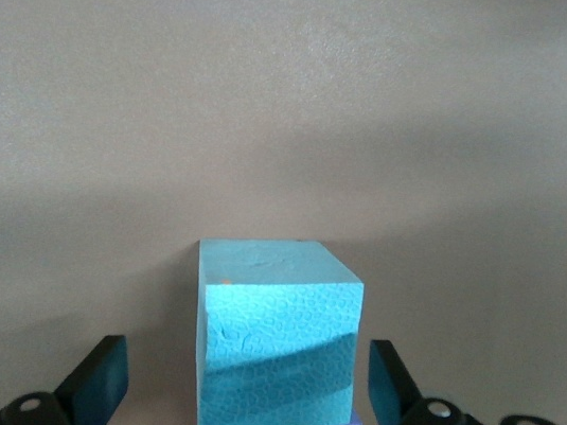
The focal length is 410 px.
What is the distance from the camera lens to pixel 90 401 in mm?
121

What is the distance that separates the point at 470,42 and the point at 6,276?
24.6cm

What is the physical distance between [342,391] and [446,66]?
0.523 feet

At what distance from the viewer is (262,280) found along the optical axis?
14.1 centimetres

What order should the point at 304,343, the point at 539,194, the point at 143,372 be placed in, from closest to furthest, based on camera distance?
the point at 304,343 < the point at 143,372 < the point at 539,194

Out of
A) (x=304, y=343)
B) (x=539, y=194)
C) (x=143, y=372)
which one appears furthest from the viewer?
(x=539, y=194)

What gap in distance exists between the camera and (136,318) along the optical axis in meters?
0.196

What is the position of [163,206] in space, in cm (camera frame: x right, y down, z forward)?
(-5.6, -0.3, 18.9)

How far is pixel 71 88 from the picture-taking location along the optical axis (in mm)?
172

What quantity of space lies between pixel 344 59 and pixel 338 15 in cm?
2.0

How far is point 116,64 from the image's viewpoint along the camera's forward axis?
0.174 m

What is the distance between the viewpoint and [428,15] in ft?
0.646

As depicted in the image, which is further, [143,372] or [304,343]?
[143,372]

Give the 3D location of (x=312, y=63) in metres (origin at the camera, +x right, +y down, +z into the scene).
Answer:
(0.013, -0.070, 0.190)

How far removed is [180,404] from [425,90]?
0.658 feet

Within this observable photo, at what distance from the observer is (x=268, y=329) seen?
0.140m

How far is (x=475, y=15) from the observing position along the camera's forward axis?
0.662 ft

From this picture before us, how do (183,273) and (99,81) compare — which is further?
(183,273)

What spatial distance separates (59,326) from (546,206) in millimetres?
261

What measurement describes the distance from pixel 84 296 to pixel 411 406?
0.150m

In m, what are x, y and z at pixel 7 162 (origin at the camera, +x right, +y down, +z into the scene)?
(-0.119, -0.022, 0.173)

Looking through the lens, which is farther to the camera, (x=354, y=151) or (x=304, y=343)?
(x=354, y=151)

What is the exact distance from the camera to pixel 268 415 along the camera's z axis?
14.6 centimetres
